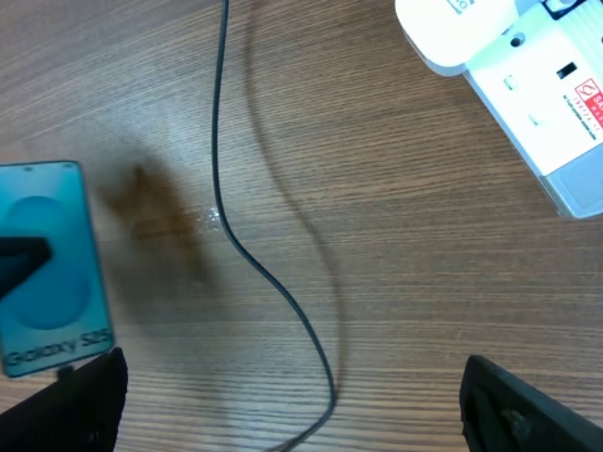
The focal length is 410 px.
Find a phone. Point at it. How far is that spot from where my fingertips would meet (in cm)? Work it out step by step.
Where the fingertips would meet: at (292, 374), depth ≈ 9.5 cm
Phone: at (30, 202), depth ≈ 28.4 cm
Forward = object depth - fingertip depth = 28.4 - 9.5 = 18.9 cm
Right of the fingertips ≈ -18.4 cm
Down from the fingertips ≈ -5.0 cm
Distance = √(forward² + right² + down²) = √(18.9² + (-18.4)² + (-5.0)²) = 26.8 cm
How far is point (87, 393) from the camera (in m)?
0.077
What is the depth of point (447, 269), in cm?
26.0
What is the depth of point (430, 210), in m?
0.258
